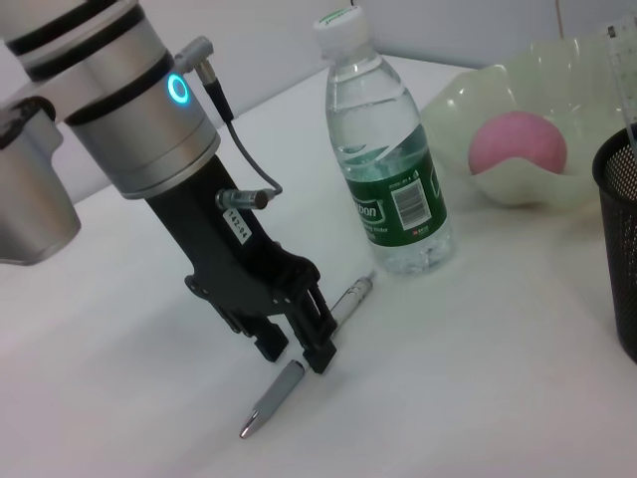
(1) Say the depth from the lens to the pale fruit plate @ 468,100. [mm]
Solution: 530 millimeters
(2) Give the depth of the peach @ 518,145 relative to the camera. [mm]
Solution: 421 millimeters
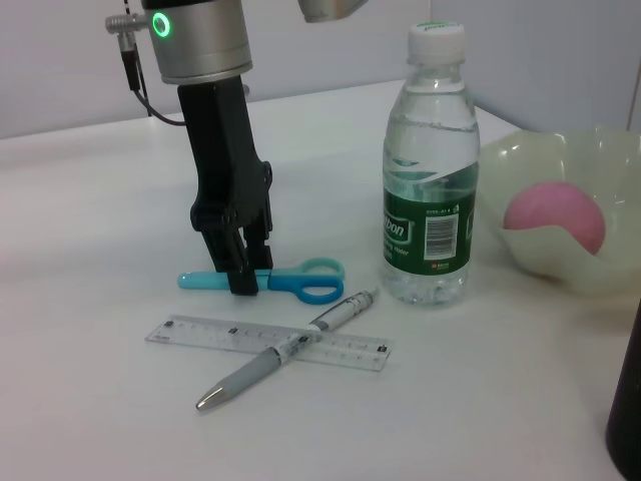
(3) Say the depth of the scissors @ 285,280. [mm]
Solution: 443 millimeters
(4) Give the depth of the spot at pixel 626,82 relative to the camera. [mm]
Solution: 544 millimeters
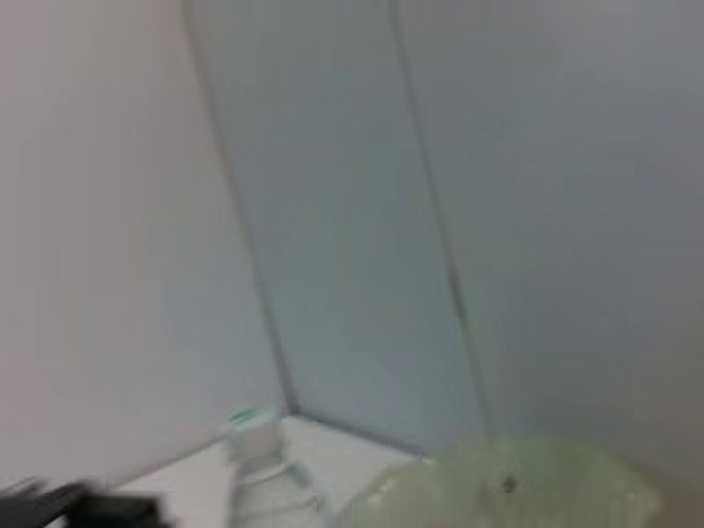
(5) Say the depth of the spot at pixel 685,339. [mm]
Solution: 399 millimeters
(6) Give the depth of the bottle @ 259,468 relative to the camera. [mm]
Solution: 350 millimeters
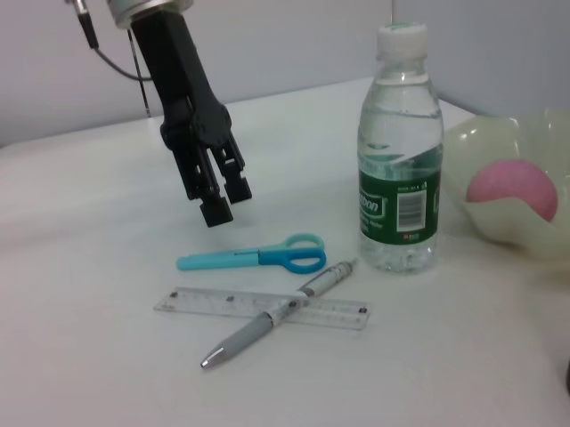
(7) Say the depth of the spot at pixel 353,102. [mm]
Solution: 797 millimeters
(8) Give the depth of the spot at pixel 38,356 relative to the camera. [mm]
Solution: 370 millimeters
